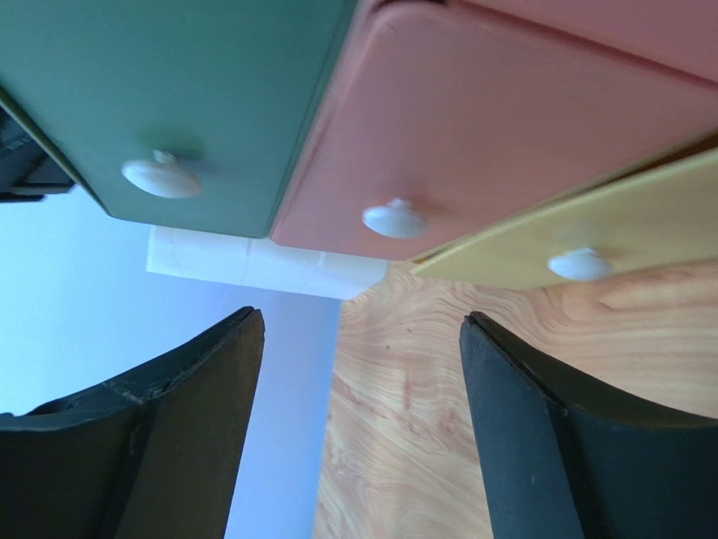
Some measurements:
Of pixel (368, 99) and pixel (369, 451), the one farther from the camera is pixel (369, 451).
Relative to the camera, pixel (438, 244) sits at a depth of 8 inches.
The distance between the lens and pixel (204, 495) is 4 inches.
